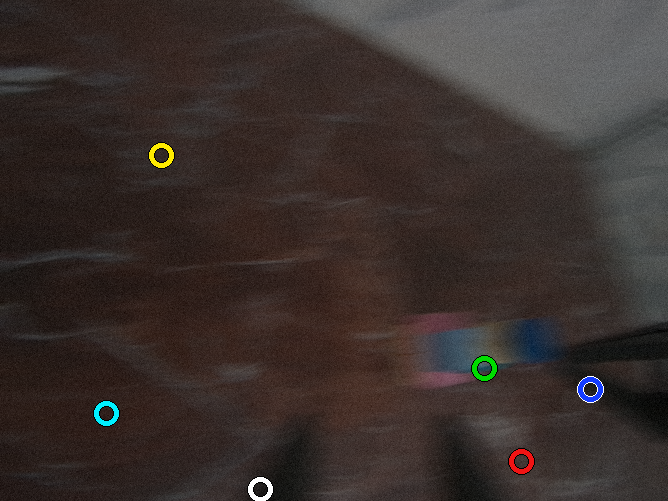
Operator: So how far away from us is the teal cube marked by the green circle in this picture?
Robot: 10.2 in
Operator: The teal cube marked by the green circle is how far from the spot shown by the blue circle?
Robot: 3.0 in
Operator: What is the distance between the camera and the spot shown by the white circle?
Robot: 2.8 in
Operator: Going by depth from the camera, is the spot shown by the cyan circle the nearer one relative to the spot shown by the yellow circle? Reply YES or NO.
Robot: YES
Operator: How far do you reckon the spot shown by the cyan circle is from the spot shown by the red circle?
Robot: 14.9 in
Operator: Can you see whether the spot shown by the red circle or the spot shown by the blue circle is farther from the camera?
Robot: the spot shown by the red circle
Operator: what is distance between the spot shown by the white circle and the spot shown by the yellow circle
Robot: 9.6 in
